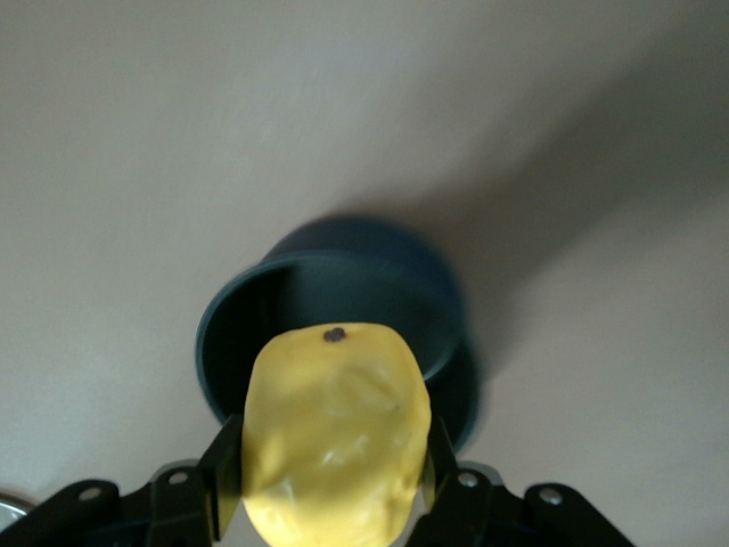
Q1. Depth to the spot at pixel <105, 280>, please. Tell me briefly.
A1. Depth: 13.6 in.

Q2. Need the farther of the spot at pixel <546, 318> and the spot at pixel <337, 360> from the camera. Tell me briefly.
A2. The spot at pixel <546, 318> is further away.

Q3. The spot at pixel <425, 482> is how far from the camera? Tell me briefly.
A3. About 5.2 in.

